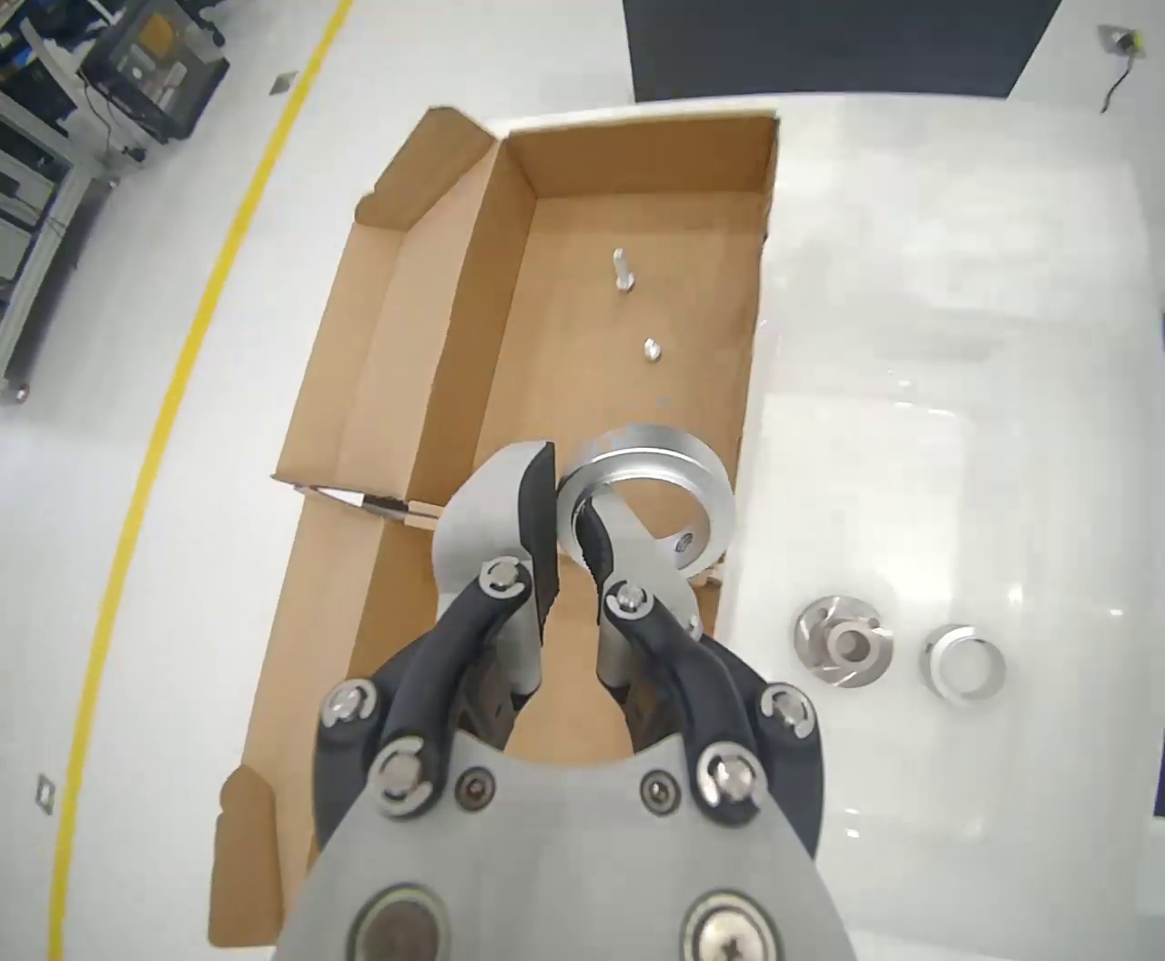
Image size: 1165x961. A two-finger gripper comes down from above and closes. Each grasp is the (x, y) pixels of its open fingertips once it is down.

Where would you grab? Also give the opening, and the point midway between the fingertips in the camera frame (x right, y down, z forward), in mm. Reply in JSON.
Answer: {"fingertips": [[947, 718], [973, 607]], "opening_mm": 70, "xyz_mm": [243, 109, 253]}

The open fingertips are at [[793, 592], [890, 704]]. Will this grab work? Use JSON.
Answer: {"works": true}

